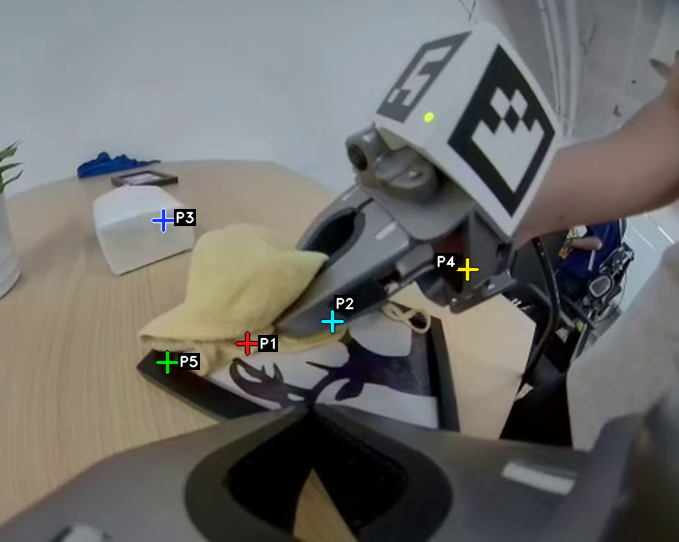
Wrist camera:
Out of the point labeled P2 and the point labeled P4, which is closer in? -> The point labeled P4.
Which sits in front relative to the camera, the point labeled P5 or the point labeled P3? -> The point labeled P5.
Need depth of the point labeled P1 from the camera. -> 4.9 inches.
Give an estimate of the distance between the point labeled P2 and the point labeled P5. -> 4.1 inches.
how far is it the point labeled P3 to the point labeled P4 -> 9.6 inches.
